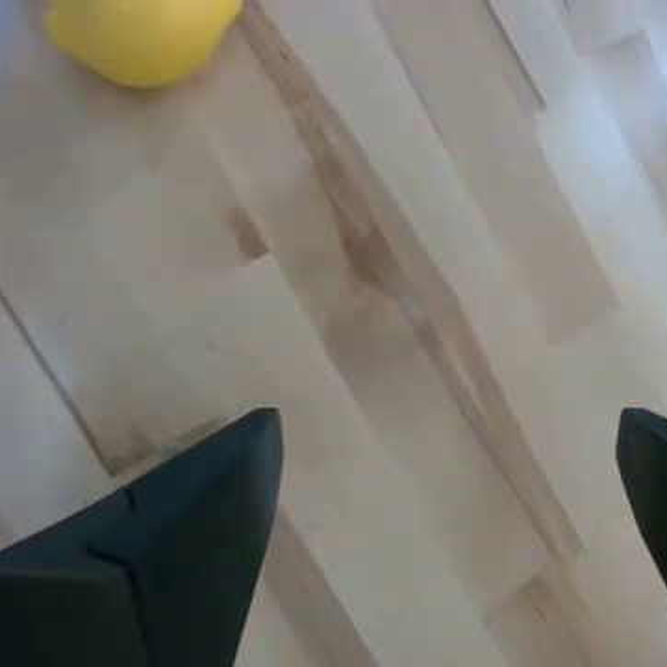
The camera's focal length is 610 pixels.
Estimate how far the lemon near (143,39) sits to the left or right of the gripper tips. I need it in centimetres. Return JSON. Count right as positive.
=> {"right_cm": -9.7}
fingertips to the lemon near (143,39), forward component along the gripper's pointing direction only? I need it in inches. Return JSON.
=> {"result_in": 4.6}
